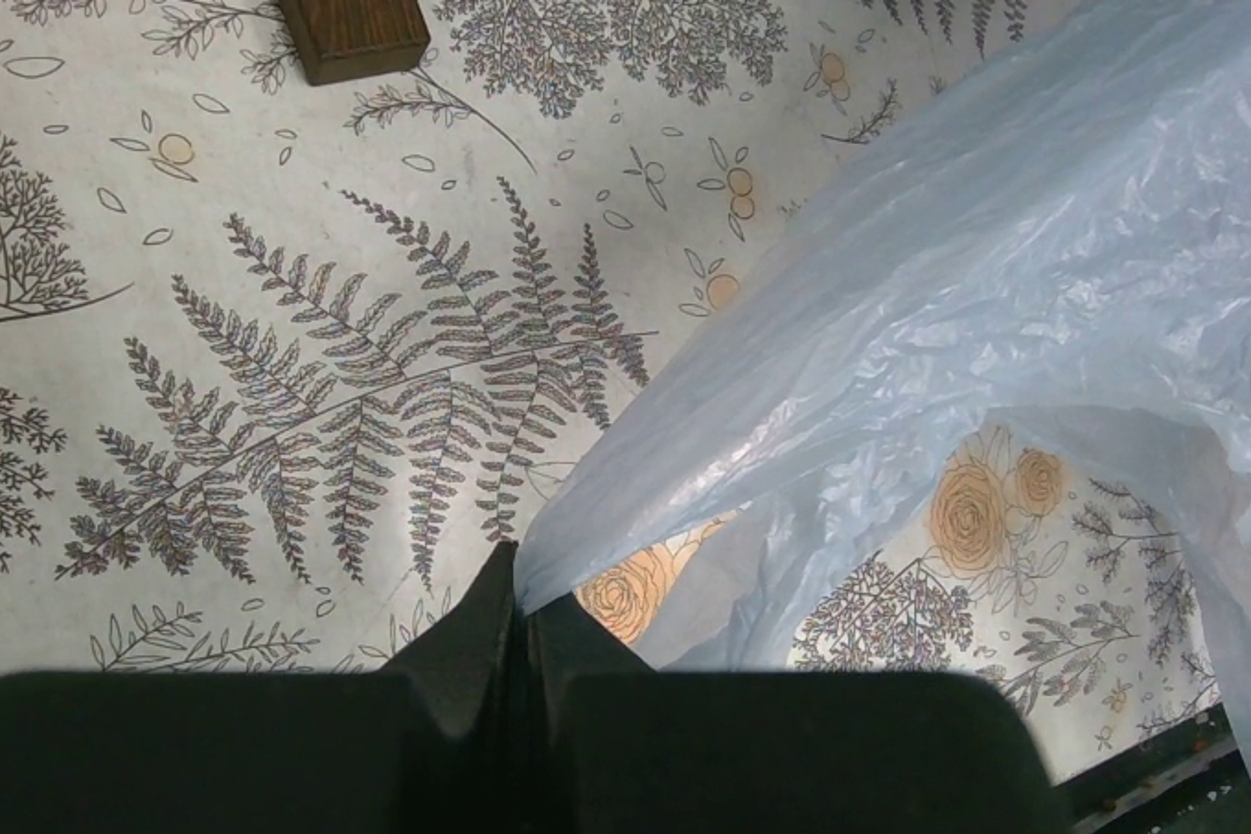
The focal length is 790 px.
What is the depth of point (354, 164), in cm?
20.0
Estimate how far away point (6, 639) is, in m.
0.165
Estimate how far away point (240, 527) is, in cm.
18.5
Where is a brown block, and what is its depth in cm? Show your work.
Position in the image: (361, 37)
Edge pixels: (293, 42), (427, 42)
Span in the image = 427 - 293 = 134 px
Actual span ≈ 3.2 cm
Distance from the camera = focal length × actual span / span in the image = 790 × 3.2 / 134 = 18.9 cm
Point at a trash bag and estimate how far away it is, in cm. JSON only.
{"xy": [972, 231], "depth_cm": 14.9}
